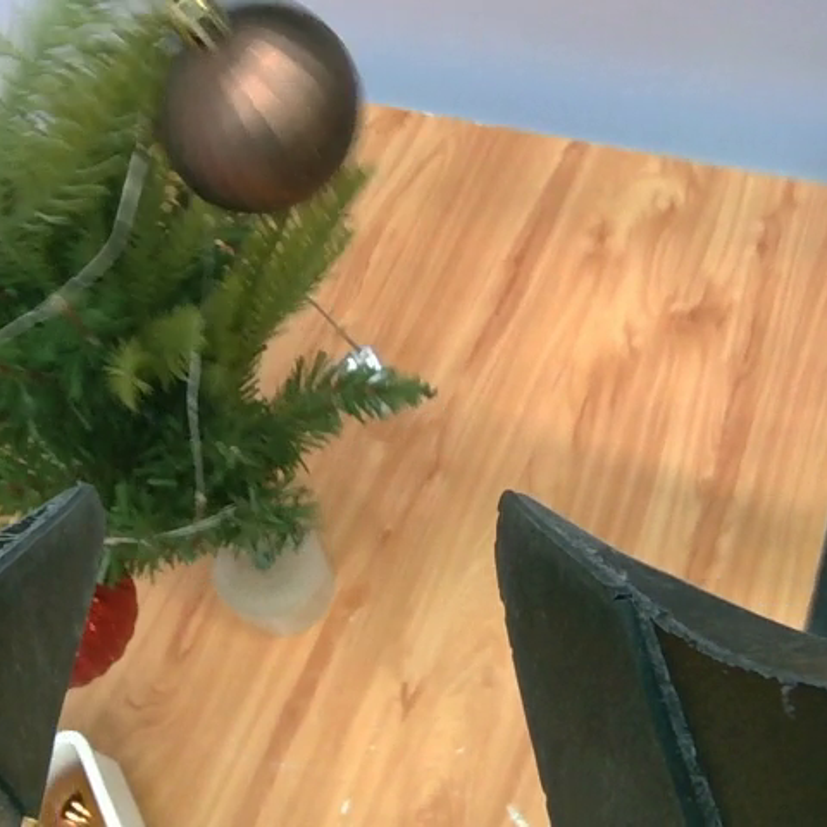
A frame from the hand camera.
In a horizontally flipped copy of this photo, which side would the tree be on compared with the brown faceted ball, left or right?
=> right
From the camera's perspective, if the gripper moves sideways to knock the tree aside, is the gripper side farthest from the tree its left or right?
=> right
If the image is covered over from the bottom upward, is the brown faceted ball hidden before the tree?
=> no
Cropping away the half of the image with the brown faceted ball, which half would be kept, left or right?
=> right
